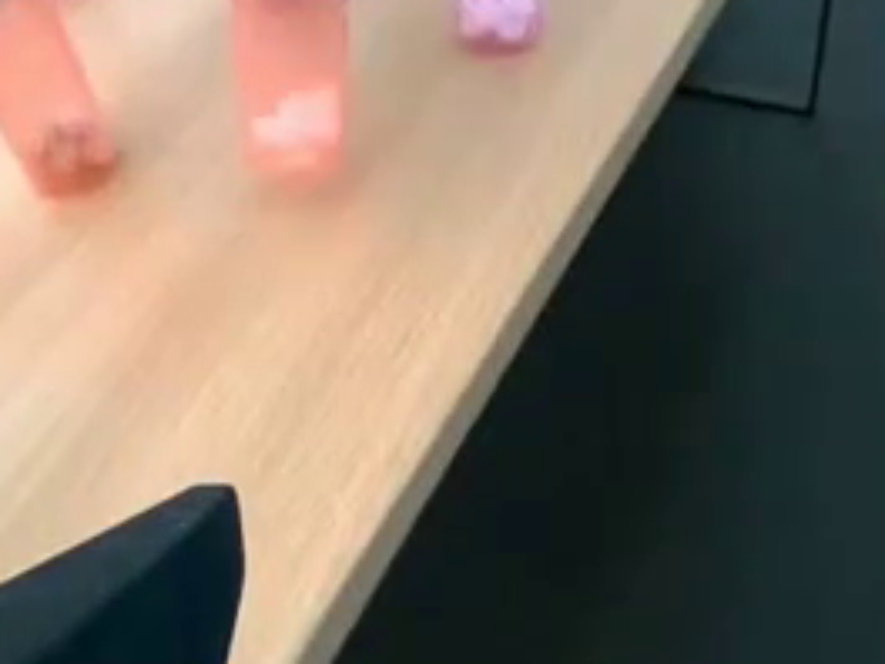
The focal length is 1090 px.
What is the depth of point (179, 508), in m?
0.100
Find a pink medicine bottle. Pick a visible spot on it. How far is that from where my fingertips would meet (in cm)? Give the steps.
Where the fingertips would meet: at (605, 552), depth ≈ 11.0 cm
Pink medicine bottle: at (289, 68), depth ≈ 21.8 cm
Ahead = object depth - fingertip depth = 21.8 - 11.0 = 10.8 cm
Right of the fingertips ≈ -5.3 cm
Down from the fingertips ≈ -7.8 cm
Distance = √(ahead² + right² + down²) = √(10.8² + (-5.3)² + (-7.8)²) = 14.3 cm
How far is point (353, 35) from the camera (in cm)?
28.6
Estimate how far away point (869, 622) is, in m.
0.321
